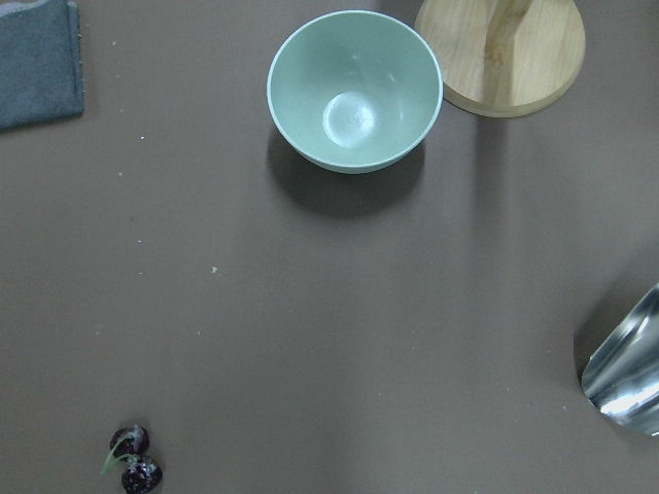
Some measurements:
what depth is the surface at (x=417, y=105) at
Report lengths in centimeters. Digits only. 38.4
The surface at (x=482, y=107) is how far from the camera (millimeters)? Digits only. 410
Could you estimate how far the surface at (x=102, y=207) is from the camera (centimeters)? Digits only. 40.9
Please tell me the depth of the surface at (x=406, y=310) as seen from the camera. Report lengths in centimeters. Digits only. 38.1
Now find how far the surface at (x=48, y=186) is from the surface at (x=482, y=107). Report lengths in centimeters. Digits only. 38.2
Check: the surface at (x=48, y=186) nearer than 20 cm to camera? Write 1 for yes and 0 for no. 0
